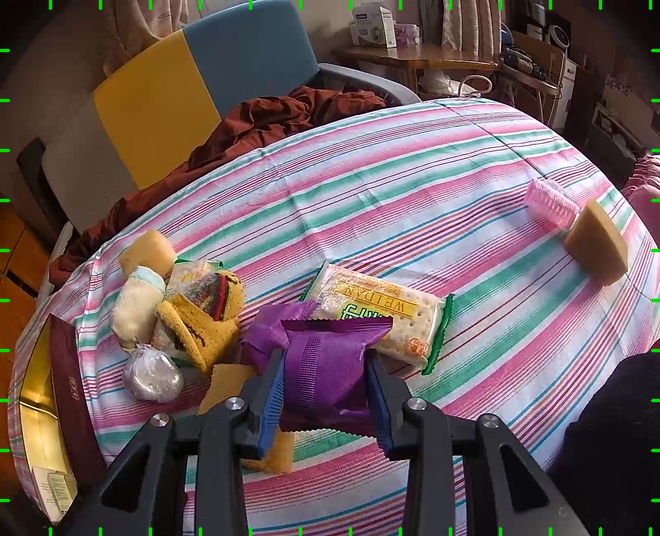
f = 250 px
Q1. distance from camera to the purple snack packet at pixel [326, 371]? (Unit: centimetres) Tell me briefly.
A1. Somewhere near 10.6 cm.

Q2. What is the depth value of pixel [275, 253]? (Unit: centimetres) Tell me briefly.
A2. Close to 23.3 cm.

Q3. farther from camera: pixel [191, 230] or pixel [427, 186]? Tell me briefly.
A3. Probably pixel [191, 230].

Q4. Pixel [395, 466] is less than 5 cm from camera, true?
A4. No.

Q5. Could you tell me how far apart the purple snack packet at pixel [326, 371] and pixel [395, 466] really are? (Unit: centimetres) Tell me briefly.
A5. Around 9.1 cm, point to point.

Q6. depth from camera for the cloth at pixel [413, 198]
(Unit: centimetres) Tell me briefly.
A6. The camera is 23.6 cm from the cloth at pixel [413, 198].

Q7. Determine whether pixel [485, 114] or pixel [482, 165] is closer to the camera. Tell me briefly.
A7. That's pixel [482, 165].

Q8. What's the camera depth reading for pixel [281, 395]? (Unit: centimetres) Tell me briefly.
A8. Close to 10.2 cm.

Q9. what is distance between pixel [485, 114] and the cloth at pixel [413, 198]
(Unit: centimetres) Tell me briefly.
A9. Straight line: 32.4 cm.

